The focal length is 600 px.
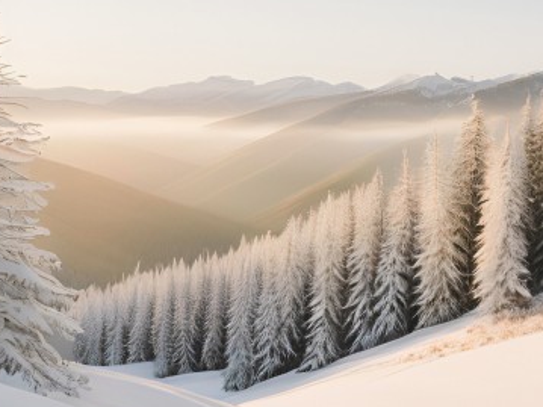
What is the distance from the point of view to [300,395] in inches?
1247

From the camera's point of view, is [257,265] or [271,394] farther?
[257,265]

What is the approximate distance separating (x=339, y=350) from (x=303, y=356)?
16.0 feet

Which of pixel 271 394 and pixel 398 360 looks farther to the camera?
pixel 271 394

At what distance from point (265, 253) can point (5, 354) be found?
4691 cm

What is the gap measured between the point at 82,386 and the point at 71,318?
1597 millimetres

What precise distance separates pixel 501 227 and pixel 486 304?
185 inches

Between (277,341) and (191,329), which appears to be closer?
(277,341)

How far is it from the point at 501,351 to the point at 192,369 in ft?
148

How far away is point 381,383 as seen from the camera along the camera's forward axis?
26573mm

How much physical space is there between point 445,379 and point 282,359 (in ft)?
96.9

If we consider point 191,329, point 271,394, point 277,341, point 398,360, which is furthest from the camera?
point 191,329

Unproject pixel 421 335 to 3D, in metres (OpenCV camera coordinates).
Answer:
(9.84, 8.57, 38.84)

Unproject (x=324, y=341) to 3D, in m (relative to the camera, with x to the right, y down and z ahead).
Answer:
(4.32, 10.88, 47.74)

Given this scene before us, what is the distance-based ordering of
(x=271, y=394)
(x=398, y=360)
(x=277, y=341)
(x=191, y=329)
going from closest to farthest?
(x=398, y=360) → (x=271, y=394) → (x=277, y=341) → (x=191, y=329)

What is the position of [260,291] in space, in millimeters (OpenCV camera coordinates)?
(-830, 8273, 57399)

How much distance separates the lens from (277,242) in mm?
60296

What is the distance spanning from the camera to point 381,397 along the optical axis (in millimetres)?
24641

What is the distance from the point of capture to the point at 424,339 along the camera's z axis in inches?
1454

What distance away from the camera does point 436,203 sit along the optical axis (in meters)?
41.9

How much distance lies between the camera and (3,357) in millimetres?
13640

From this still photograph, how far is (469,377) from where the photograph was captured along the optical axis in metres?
22.9

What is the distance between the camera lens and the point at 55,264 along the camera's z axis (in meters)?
14.6
